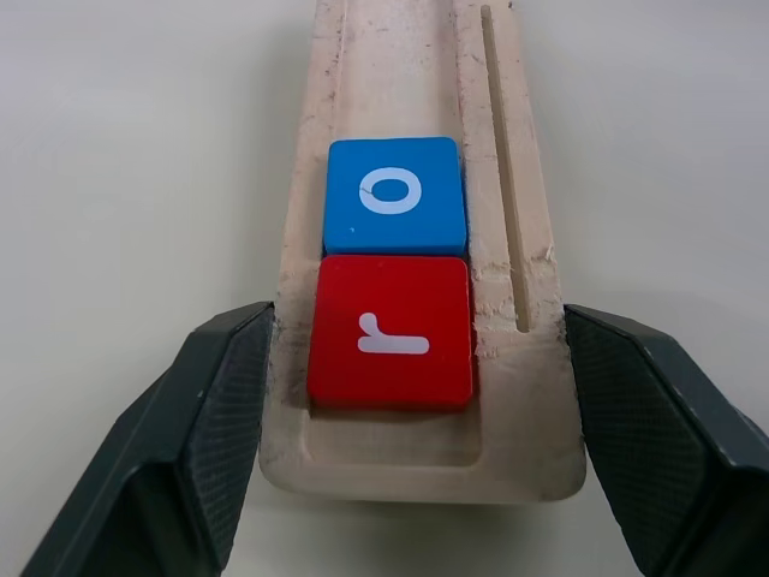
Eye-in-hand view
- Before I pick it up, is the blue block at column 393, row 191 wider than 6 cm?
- No.
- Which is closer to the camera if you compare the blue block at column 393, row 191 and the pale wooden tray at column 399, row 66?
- The blue block.
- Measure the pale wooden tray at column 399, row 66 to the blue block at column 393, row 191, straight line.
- 5.1 cm.
